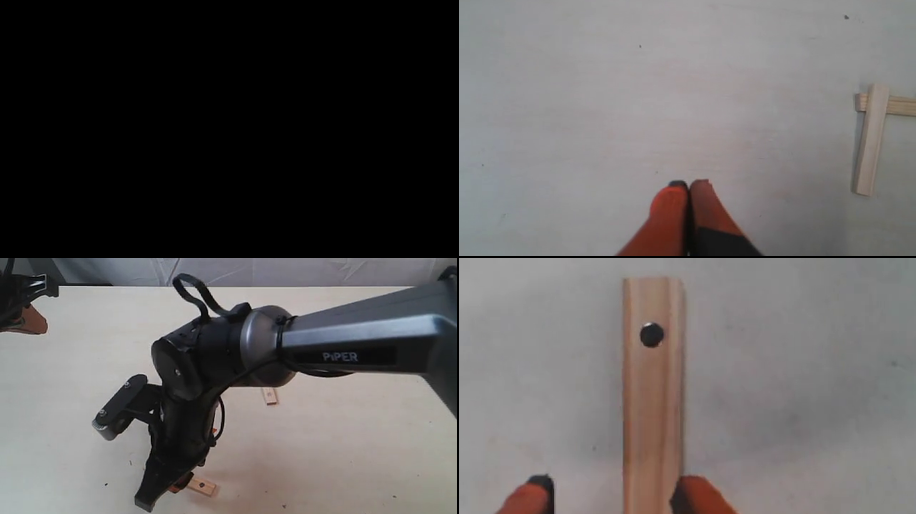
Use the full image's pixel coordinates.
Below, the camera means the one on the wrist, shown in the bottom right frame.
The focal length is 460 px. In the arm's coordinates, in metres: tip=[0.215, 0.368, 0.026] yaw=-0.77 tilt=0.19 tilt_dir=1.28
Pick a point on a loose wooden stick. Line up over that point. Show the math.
Loose wooden stick: at (654, 425)
Where the gripper would land: (625, 466)
Offset right in the picture ≈ 0.009 m
Offset up in the picture ≈ 0.013 m
Picture right, in the arm's axes = (cos(yaw), sin(yaw)) = (cos(-0.77), sin(-0.77)) = (0.718, -0.696)
Picture up, in the arm's axes = (-sin(yaw), cos(yaw)) = (0.696, 0.718)
Move = offset right * picture right + offset up * picture up = 0.009 * (0.718, -0.696) + 0.013 * (0.696, 0.718) = (0.016, 0.003) m
Goal = tip + move = (0.215, 0.368) + (0.016, 0.003) = (0.231, 0.371) m
Distance to move = sqrt(0.016^2 + 0.003^2) = 0.016 m
Lined up before moving (within 0.02 m)? 0.016 < 0.02, so yes
